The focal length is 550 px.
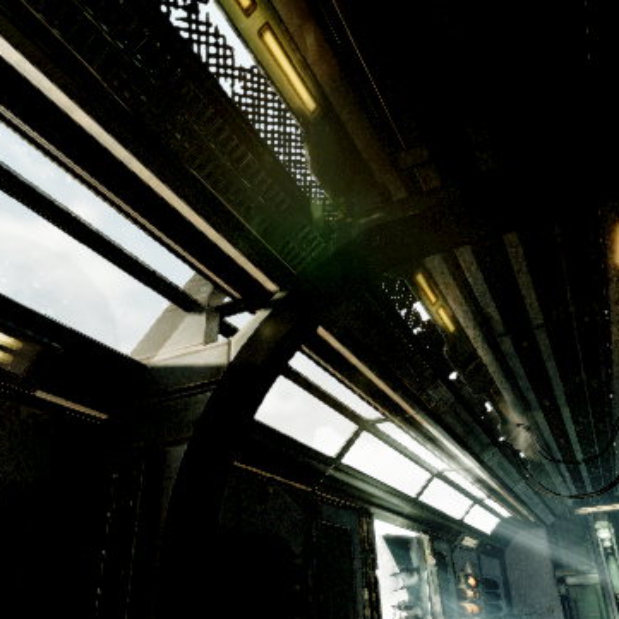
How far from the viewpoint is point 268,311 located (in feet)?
14.7

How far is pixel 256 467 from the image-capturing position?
6.54 m

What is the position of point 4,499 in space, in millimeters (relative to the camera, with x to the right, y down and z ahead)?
(-2221, 1415, 4107)

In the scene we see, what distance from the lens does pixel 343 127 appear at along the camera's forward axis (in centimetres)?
403

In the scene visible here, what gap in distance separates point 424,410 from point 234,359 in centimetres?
380

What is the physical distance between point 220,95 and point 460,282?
369 centimetres

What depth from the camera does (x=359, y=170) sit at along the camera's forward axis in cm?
433

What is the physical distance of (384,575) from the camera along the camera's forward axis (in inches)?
960

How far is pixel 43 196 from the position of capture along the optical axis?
12.2 feet

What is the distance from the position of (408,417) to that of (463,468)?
3.57 metres

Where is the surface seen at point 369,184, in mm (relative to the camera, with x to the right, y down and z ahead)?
(499, -981, 4467)

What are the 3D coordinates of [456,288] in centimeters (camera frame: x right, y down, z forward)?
(162, -20, 589)

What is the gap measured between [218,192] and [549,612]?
760 inches

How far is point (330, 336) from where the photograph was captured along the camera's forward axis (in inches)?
214

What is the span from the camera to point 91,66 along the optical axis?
9.80ft

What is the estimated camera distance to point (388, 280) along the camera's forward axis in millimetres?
5419

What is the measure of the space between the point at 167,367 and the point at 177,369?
0.12 m

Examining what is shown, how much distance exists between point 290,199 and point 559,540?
1868cm
